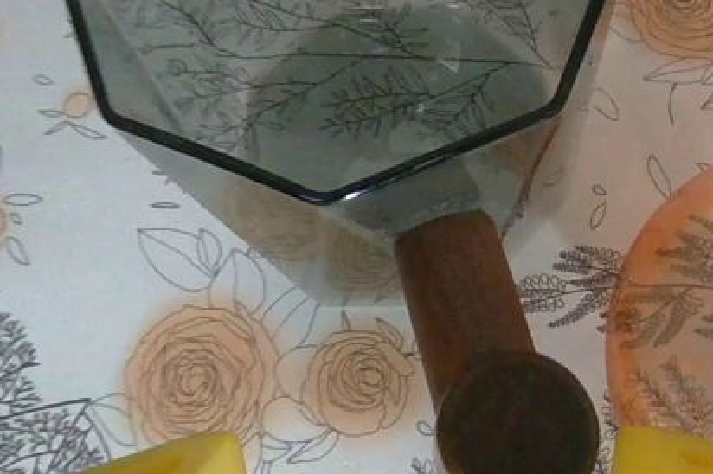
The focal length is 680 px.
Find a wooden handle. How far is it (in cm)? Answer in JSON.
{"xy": [471, 317], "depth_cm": 9.1}
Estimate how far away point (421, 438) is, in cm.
16.6
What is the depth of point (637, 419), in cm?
16.1
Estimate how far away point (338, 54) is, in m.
0.195
